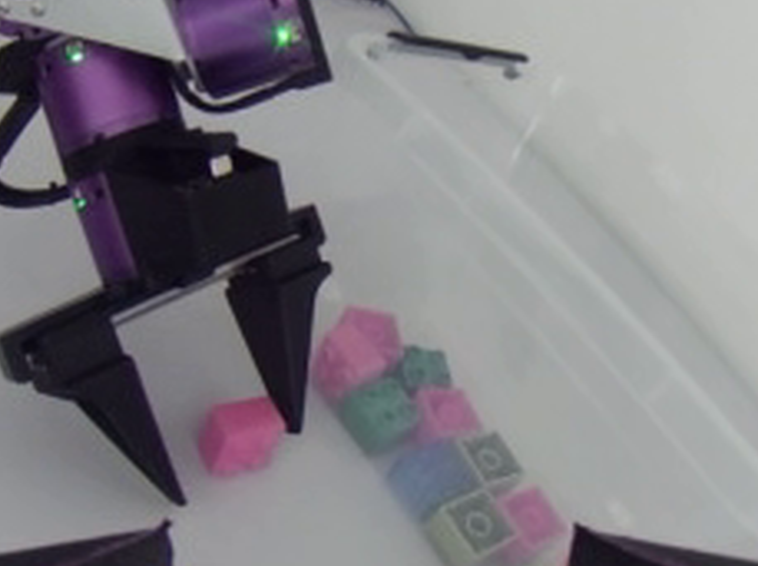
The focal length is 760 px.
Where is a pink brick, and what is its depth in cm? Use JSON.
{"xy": [246, 428], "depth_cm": 33.7}
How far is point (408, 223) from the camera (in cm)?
58.1
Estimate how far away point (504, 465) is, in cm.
40.8
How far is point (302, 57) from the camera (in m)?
0.28
